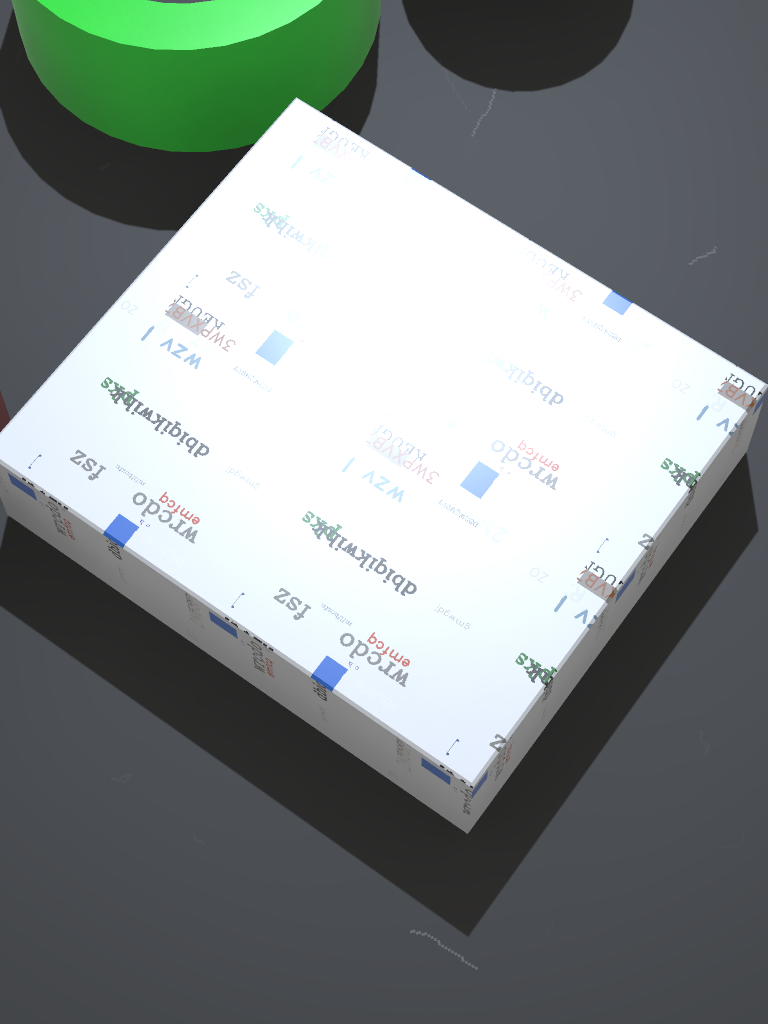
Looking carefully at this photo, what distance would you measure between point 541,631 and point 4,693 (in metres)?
0.14

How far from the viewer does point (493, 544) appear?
0.54m

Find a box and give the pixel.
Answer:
(378, 456)

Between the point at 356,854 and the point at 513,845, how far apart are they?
0.126 ft

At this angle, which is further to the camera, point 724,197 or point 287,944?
point 724,197

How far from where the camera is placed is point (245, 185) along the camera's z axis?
579 mm

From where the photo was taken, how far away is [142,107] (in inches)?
24.08

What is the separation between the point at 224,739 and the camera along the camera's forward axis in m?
0.56

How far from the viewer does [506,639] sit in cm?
52.7

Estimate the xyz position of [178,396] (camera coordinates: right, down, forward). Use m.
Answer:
(-0.051, -0.029, 0.553)

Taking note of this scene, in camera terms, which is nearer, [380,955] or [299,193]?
[380,955]

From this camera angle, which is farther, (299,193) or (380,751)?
(299,193)

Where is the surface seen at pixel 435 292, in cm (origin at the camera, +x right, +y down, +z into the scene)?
(1.3, -5.6, 56.5)

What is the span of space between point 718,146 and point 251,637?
0.683ft

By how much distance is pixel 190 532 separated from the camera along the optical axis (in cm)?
53.8

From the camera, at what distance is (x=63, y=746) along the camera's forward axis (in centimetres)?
55.7

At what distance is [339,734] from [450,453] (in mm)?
74

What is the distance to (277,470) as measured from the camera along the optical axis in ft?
1.79
